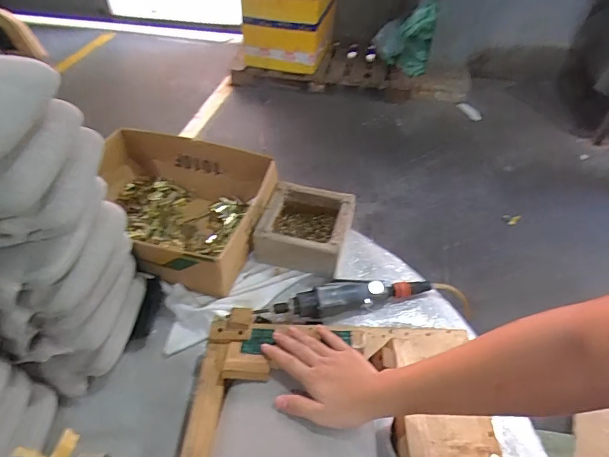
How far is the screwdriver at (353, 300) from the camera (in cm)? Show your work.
Edge pixels: (254, 313), (432, 286)
Real span across the view: about 31.8 cm
Span in pixels = sqrt((432 - 254)^2 + (313 - 286)^2) = 180 px
Focal length: about 410 px
Depth = focal length * real span / span in pixels = 410 * 31.8 / 180 = 72.4 cm
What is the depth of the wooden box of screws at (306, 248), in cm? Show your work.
Edge pixels: (260, 217), (345, 237)
Real span across the view: about 17.7 cm
Span in pixels = sqrt((345 - 260)^2 + (237 - 217)^2) = 87 px
Depth = focal length * real span / span in pixels = 410 * 17.7 / 87 = 83.4 cm
